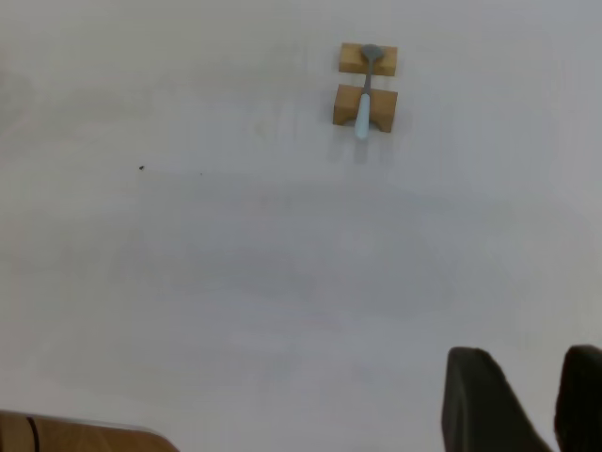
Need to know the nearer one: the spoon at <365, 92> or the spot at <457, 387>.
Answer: spot at <457, 387>
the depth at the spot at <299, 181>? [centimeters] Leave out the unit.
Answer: 54.5
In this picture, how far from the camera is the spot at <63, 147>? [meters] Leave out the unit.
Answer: 0.560
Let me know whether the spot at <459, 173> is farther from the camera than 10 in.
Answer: Yes.
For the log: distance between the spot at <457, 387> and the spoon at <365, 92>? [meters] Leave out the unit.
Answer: 0.497
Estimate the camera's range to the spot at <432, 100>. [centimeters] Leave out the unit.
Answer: 59.0
